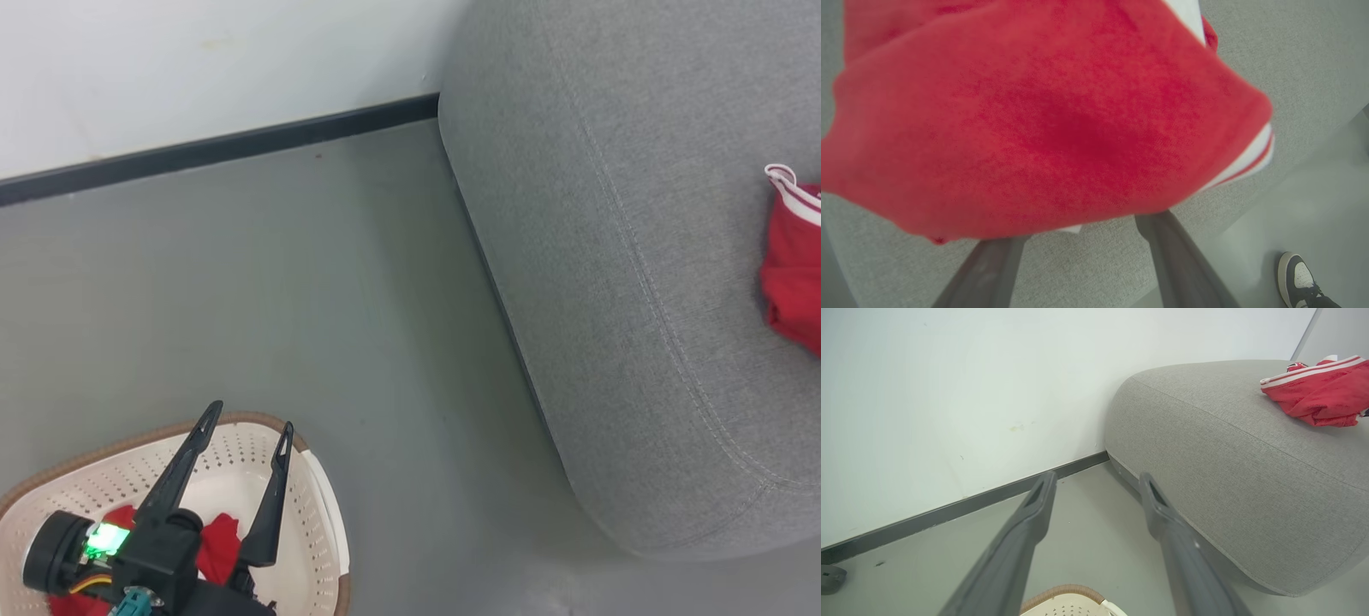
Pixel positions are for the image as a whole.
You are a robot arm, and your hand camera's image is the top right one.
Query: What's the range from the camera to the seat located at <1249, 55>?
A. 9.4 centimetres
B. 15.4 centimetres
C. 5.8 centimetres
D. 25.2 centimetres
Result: B
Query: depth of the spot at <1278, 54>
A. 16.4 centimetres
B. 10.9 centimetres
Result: A
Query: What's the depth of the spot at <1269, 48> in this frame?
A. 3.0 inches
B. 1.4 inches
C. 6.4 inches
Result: C
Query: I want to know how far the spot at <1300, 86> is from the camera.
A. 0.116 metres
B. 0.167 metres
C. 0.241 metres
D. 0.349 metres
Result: B
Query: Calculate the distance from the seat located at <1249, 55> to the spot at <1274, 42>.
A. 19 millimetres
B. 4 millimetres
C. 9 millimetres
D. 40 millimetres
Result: D
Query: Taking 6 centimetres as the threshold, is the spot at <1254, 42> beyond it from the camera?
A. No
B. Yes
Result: B
